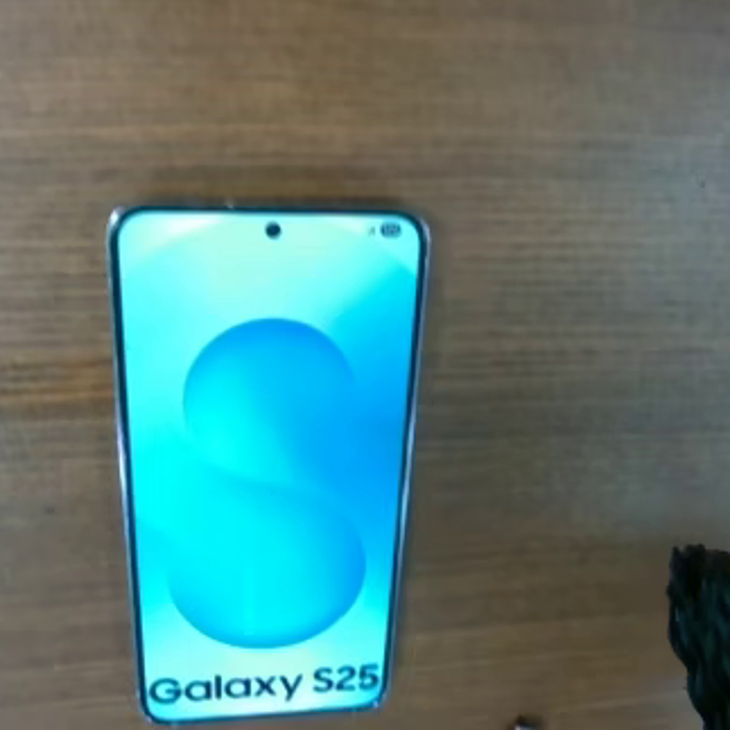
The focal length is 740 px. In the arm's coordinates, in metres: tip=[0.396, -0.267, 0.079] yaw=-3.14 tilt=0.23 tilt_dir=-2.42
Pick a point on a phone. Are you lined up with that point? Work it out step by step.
Phone: pixel (265, 297)
Spot straight below the gripper: (281, 364)
Offset right in the picture ~ -0.003 m
Offset up in the picture ~ 0.016 m
Picture right, in the arm's axes = (cos(yaw), sin(yaw)) = (cos(-3.14), sin(-3.14)) = (-1.000, -0.002)
Picture up, in the arm's axes = (-sin(yaw), cos(yaw)) = (0.002, -1.000)
Move = offset right * picture right + offset up * picture up = -0.003 * (-1.000, -0.002) + 0.016 * (0.002, -1.000) = (0.003, -0.016) m
New position = tip + move = (0.396, -0.267) + (0.003, -0.016) = (0.399, -0.283) m
Length of the move = sqrt(0.003**2 + (-0.016)**2) = 0.016 m
Lined up (within 0.02 m)? 0.016 < 0.02, so yes
